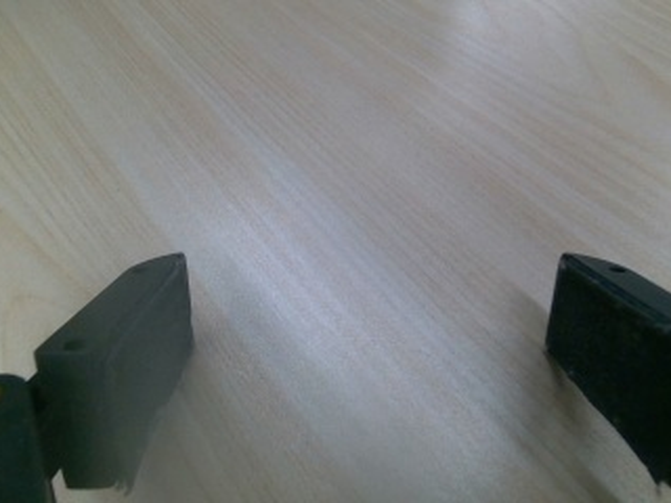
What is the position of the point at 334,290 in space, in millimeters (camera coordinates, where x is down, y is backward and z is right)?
(9, -109, 0)

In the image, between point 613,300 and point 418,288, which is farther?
point 418,288

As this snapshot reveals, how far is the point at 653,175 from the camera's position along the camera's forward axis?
12.5 cm

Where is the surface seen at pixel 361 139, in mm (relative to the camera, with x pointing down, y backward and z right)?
(-32, -131, 7)

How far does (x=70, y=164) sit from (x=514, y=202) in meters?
0.123

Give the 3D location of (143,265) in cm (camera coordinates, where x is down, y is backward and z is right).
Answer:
(0.3, -8.5, -3.6)

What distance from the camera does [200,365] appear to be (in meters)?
0.100

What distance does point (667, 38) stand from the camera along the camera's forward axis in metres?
0.152

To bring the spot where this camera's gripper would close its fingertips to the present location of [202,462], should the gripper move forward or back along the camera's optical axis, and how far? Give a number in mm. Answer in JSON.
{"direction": "back", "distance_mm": 22}

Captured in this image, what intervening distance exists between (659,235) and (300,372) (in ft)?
0.315

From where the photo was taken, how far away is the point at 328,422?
0.311ft

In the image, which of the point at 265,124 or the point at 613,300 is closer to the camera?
the point at 613,300

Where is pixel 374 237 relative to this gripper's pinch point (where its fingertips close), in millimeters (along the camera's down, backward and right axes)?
(-10, -3, 3)

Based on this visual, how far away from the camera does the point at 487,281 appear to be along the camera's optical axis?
4.33 inches

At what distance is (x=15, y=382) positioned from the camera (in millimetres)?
58

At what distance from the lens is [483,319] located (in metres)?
0.105

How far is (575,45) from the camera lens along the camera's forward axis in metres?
0.151

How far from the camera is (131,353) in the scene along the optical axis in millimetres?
66

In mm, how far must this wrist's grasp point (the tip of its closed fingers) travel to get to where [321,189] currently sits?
28

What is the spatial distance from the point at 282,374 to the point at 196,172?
0.062 meters

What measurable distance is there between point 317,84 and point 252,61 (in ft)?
0.078

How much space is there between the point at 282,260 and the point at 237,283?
0.012m

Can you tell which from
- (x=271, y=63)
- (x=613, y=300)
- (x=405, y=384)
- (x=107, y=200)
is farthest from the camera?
(x=271, y=63)

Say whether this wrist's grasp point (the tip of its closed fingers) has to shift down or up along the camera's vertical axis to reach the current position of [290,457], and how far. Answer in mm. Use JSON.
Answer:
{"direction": "down", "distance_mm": 35}

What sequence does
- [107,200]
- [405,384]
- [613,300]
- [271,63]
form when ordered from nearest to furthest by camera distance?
[613,300] < [405,384] < [107,200] < [271,63]

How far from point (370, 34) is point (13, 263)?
0.127 m

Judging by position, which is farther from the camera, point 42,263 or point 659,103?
point 659,103
